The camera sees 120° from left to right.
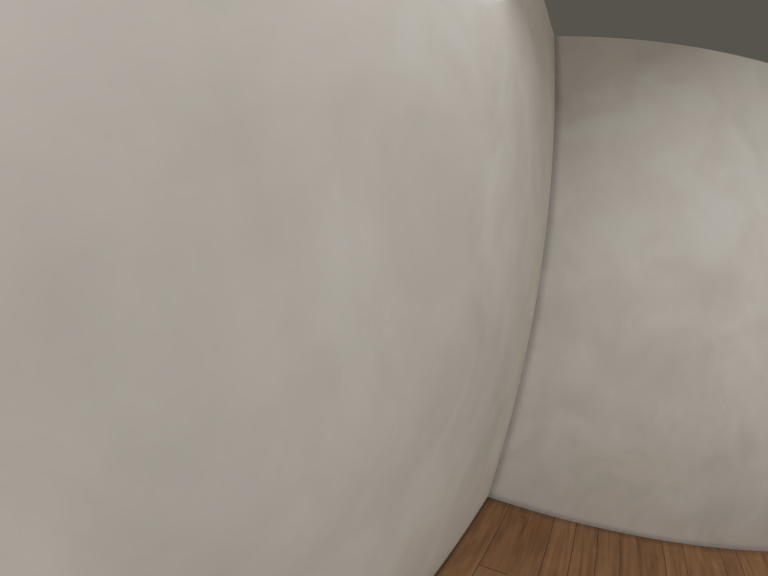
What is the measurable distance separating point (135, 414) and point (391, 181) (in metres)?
0.365

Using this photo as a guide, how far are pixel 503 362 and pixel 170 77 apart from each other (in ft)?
4.074

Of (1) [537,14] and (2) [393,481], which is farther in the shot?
(1) [537,14]

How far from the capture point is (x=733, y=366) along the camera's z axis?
3.700ft

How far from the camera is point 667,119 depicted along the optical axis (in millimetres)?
1292

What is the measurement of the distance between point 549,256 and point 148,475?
1.754 m

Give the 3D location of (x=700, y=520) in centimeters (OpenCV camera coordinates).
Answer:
(162.5, 119.4, 110.8)

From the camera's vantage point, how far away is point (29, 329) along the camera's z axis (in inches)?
5.47

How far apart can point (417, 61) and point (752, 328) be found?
1847 mm

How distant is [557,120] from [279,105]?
179.2 centimetres

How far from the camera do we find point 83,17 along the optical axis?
4.78 inches

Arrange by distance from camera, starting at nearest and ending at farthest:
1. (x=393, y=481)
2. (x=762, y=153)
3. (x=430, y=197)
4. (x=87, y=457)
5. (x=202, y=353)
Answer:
(x=87, y=457) < (x=202, y=353) < (x=430, y=197) < (x=393, y=481) < (x=762, y=153)

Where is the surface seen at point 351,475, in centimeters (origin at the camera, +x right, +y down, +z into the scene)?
(-4.6, 26.3, 46.8)

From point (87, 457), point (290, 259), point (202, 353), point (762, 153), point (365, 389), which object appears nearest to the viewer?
point (87, 457)

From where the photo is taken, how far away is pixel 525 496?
1.642 m

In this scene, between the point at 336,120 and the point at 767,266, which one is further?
the point at 767,266

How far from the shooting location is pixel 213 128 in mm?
226

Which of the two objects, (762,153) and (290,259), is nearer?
(290,259)

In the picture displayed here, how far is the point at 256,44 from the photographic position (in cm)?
23.5

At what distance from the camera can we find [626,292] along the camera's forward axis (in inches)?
56.76

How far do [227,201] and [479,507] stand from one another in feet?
6.240

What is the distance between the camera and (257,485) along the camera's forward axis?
31.6 cm

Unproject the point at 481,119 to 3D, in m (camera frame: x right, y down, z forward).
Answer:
(0.198, -0.342, 0.674)
